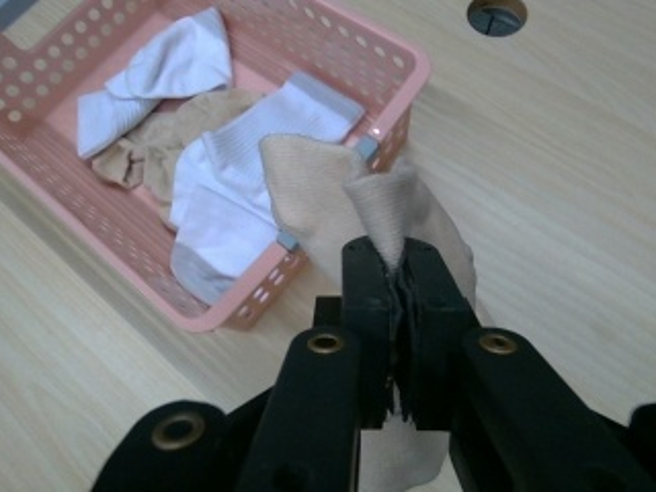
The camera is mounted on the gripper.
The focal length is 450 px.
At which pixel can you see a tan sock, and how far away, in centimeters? (365, 206), 11.7 cm
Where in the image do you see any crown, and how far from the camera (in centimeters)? Crown not found
